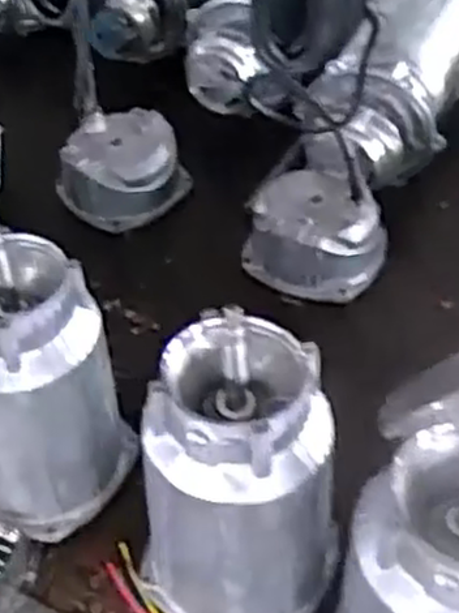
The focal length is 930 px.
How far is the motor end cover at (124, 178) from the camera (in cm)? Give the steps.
Edges: (56, 178), (192, 178)
True span ≈ 14.9 cm
Span in the image = 192 - 56 = 136 px
Depth = focal length · true span / span in the image = 930 · 14.9 / 136 = 101.9 cm
